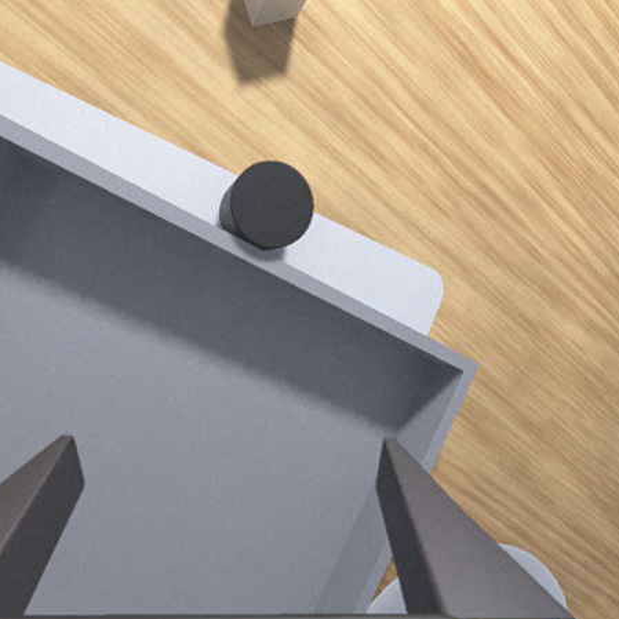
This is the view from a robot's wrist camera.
### Along the approach vector, what's the offset from the TCP to the cylinder?
1) 4.7 inches
2) 8.1 inches
3) 14.1 inches
1)

### Give me the in-plane correction for aiming the gripper at the cylinder.
1) right by 0.3 inches and up by 1.5 inches
2) right by 0.3 inches and down by 1.5 inches
1)

### What distance lies between the tray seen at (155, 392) and the tips of the gripper?
1) 1.2 inches
2) 5.2 inches
3) 2.5 inches
2)

### Is the separation between point (99, 236) and the tool tip below 10 inches?
1) No
2) Yes
2)

### Need to align with point (178, 77): what's my horizontal and vertical correction?
1) left by 1.4 inches and up by 3.6 inches
2) left by 1.4 inches and down by 3.6 inches
3) right by 1.4 inches and down by 3.6 inches
4) right by 1.4 inches and up by 3.6 inches
1)

